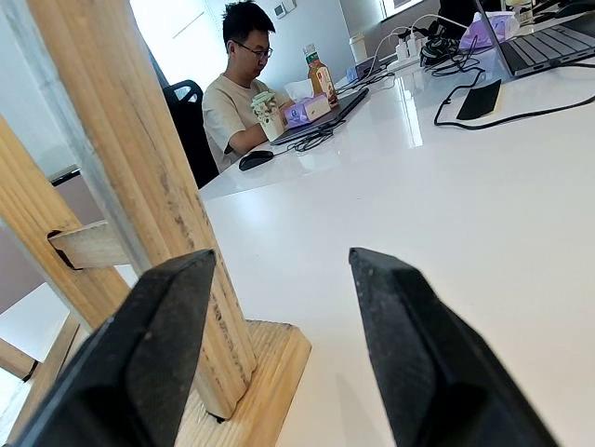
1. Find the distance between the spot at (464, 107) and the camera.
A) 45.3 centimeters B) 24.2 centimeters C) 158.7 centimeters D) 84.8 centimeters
A)
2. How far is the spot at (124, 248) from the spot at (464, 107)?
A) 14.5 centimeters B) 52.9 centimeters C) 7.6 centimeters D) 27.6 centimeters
B)
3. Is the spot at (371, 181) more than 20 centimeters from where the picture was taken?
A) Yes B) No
A)
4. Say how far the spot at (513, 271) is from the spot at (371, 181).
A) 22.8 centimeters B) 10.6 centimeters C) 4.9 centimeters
A)
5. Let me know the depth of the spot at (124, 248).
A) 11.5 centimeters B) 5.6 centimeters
A)
